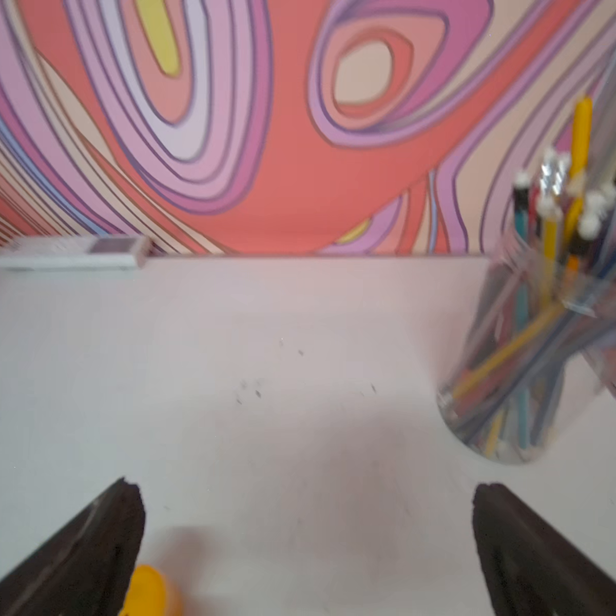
(1) How much should the end effector move right or left, up or down, and forward or back to get to the pencil cup @ <554, 317>, in cm? Roughly is fine.
Solution: Right by 12 centimetres, up by 1 centimetre and forward by 9 centimetres.
